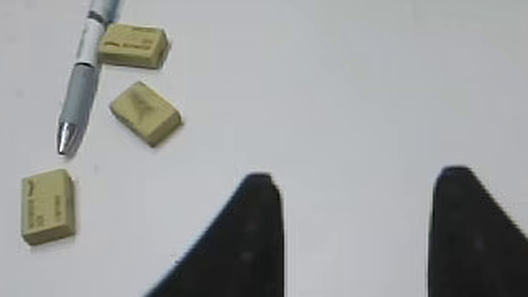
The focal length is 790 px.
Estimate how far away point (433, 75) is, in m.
0.42
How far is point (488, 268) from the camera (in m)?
0.09
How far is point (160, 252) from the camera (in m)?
0.36
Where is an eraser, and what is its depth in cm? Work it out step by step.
Pixel: (149, 112)
Edge pixels: (121, 92), (171, 135)
Apparent span = sqrt((171 - 121)^2 + (135 - 92)^2) = 66 px
Physical span: about 3.5 cm
Distance from the camera = focal length * physical span / apparent span = 790 * 3.5 / 66 = 41.9 cm
